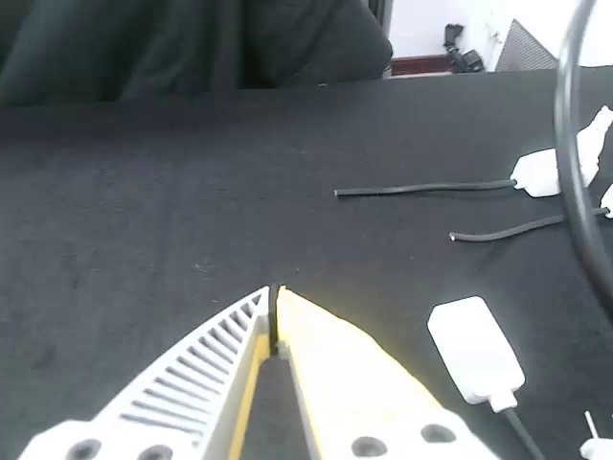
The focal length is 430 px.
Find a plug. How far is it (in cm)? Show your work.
Pixel: (477, 355)
Edges: (449, 369), (507, 340)
Size in the image = √((507 − 449)² + (369 − 340)²) = 65 px
Physical size ≈ 3.3 cm
Distance = focal length × physical size ÷ size in the image = 430 × 3.3 ÷ 65 = 21.8 cm
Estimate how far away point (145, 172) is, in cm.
34.8
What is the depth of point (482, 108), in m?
0.388
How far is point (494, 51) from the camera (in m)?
1.119
